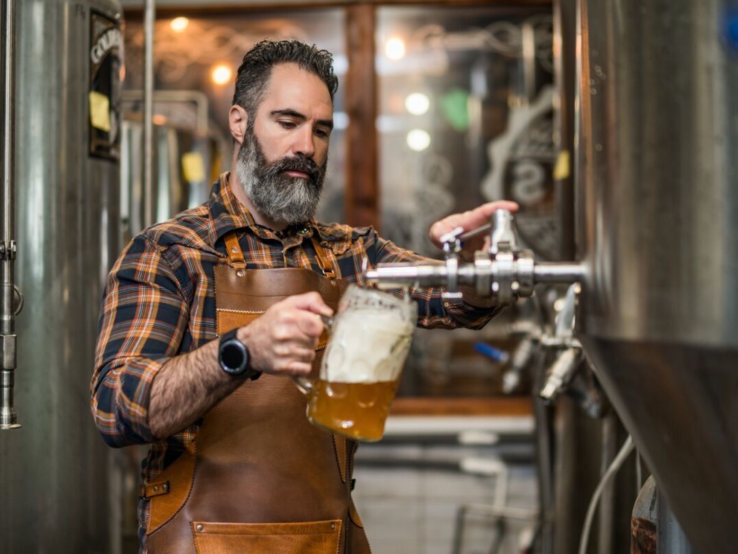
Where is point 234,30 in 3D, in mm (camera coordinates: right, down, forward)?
(-580, -1065, 3954)

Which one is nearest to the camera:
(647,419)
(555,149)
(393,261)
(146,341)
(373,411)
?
(647,419)

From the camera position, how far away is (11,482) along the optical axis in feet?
6.03

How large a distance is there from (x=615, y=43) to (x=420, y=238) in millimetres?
3018

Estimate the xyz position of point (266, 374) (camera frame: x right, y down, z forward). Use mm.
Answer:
(-163, 156, 1458)

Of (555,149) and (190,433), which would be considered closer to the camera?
(190,433)

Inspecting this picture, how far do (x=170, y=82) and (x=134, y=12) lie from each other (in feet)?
1.14

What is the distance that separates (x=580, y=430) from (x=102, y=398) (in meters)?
1.55

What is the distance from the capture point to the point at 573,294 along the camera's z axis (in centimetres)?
219

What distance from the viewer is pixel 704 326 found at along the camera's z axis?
0.78m

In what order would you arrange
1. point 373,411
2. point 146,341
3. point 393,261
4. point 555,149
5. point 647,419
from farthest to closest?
point 555,149, point 393,261, point 146,341, point 373,411, point 647,419

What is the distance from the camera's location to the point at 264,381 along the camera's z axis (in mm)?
1457

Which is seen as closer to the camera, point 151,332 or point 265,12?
point 151,332

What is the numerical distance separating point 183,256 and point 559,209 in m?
1.48

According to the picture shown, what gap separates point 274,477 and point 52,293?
2.43ft

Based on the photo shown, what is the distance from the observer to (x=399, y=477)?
3.88 metres

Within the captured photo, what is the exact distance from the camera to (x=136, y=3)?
12.9ft

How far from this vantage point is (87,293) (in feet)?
6.44

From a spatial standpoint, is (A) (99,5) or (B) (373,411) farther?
(A) (99,5)

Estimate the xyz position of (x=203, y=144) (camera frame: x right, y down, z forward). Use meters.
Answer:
(-0.66, -0.52, 3.63)

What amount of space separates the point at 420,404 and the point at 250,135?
244 cm

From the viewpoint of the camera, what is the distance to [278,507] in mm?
1432

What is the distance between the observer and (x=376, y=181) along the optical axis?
13.1 feet
